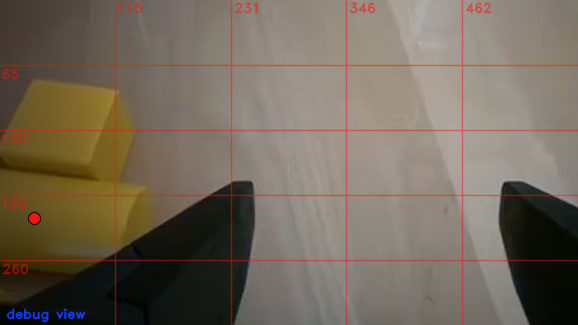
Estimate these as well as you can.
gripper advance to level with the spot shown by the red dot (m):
0.037
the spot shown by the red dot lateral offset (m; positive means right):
-0.100
